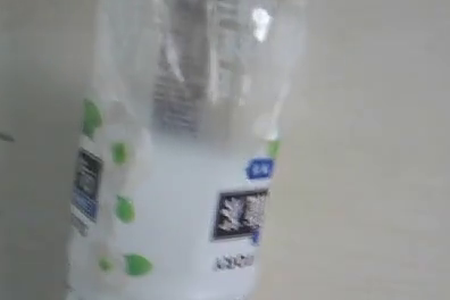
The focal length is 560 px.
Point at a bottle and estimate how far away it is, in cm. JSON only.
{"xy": [174, 228], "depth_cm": 16.5}
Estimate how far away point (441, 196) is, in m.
0.226
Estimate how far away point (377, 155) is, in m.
0.223
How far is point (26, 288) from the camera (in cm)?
24.0
